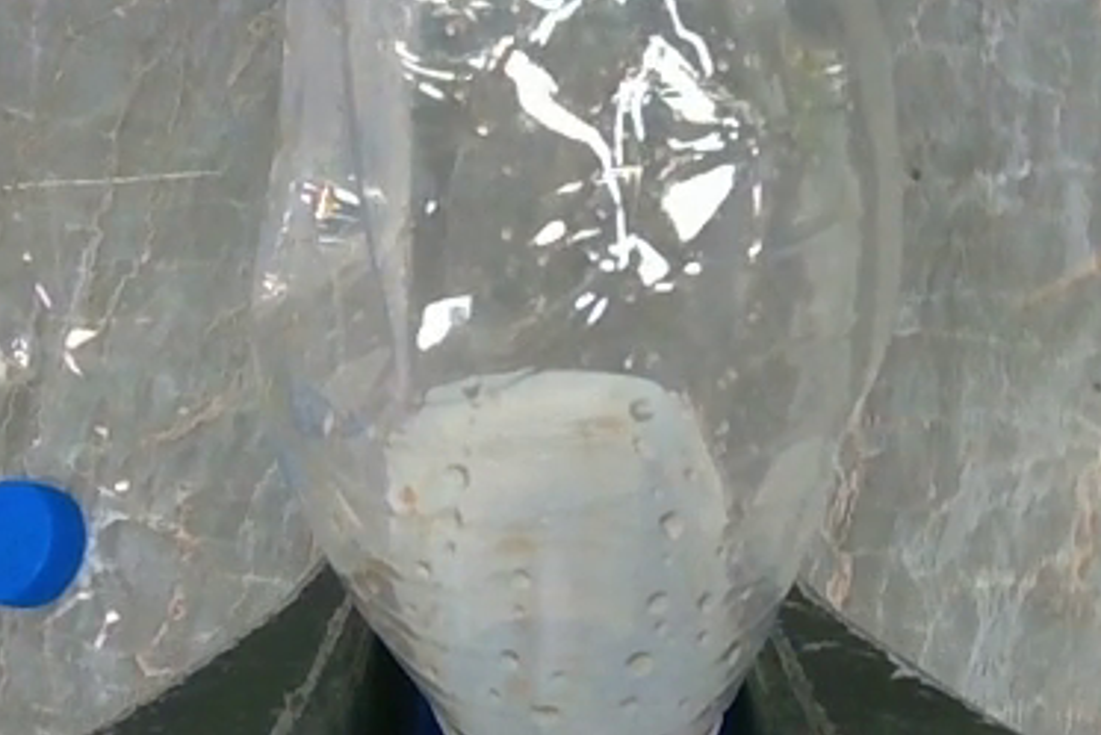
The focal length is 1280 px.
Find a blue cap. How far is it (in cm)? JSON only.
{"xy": [16, 529], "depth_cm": 30.1}
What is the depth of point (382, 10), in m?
0.085
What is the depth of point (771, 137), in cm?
8.6
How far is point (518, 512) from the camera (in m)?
0.083
